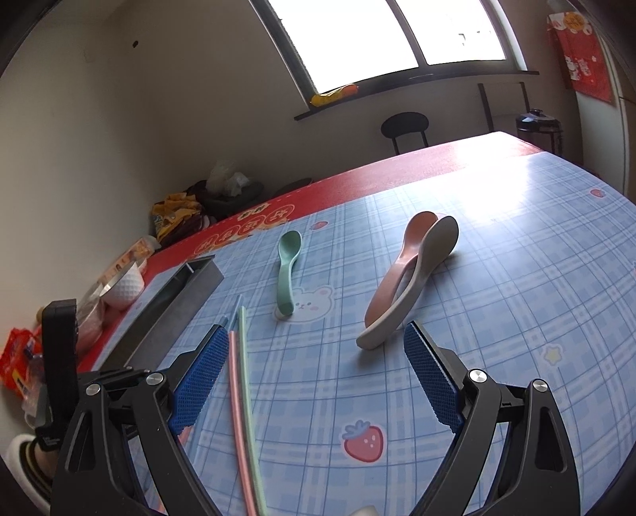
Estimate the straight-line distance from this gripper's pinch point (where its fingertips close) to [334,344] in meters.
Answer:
0.07

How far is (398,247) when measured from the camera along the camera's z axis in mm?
254

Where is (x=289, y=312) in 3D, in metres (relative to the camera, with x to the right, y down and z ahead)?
(-0.024, 0.048, 0.239)

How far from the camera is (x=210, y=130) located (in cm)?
117.3

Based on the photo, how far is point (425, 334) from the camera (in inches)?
3.65

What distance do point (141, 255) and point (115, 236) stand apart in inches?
8.30

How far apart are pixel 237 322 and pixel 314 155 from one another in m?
1.15

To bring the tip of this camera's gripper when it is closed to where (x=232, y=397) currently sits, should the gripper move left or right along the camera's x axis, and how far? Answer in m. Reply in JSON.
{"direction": "left", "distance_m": 0.067}

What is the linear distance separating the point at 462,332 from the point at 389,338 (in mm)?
55

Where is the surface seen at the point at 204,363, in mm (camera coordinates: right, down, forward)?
(-44, 40, 87)

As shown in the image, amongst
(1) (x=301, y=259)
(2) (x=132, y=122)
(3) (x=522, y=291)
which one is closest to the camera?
(3) (x=522, y=291)

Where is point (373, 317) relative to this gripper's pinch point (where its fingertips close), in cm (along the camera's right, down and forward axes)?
(4.5, 0.4, 5.1)

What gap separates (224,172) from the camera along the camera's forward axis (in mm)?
1106

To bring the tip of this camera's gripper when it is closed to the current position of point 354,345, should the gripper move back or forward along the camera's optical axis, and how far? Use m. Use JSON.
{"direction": "forward", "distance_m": 0.051}

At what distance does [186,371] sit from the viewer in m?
0.07

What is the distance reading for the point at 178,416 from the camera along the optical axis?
0.197 ft

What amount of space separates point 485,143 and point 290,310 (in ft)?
1.76

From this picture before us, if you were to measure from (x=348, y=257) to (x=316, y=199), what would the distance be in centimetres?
25.1

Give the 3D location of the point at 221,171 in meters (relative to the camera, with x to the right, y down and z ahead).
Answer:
(-0.456, -0.460, 1.103)

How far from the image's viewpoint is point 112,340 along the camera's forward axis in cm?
38.6

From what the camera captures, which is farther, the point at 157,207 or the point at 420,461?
the point at 157,207

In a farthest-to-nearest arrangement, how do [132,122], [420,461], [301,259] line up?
[132,122], [301,259], [420,461]

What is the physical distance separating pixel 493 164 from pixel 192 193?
1245mm

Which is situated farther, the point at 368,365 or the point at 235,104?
the point at 235,104

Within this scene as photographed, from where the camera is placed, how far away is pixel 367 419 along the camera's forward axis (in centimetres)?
12.8

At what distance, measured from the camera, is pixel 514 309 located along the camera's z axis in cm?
13.3

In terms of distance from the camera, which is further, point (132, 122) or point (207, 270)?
point (132, 122)
